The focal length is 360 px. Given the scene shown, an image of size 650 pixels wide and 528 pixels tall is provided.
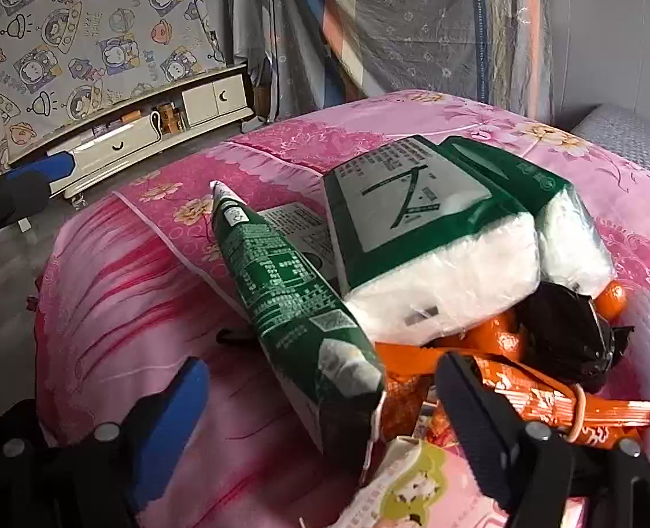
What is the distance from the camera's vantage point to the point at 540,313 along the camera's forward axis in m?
0.162

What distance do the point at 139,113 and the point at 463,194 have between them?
8.004ft

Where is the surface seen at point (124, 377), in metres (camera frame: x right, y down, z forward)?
(-0.130, 0.074, 0.196)

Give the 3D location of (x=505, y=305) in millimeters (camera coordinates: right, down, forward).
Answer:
(87, 20, 156)

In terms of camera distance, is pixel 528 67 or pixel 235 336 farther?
pixel 528 67

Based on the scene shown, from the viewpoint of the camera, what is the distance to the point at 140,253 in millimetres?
307

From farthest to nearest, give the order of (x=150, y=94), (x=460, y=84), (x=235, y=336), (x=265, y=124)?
(x=265, y=124)
(x=150, y=94)
(x=460, y=84)
(x=235, y=336)

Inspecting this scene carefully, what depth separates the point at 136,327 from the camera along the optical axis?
230 millimetres

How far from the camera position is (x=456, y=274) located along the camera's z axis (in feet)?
0.470

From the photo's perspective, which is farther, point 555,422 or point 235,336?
point 235,336

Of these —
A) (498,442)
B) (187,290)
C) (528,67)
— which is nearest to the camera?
(498,442)

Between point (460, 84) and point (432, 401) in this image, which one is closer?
point (432, 401)

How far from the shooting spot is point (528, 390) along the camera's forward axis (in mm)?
134

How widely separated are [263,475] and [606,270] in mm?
228

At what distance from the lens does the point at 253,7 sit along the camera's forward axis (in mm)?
1901

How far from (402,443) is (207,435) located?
103 millimetres

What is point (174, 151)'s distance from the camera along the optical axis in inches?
86.16

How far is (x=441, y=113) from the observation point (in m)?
0.545

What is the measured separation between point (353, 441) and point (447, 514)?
4.9 centimetres

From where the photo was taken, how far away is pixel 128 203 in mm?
396

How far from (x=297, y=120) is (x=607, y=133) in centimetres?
104.6

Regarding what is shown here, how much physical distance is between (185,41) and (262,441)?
263.0 centimetres

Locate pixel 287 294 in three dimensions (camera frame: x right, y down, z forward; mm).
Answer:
(-16, 13, 148)
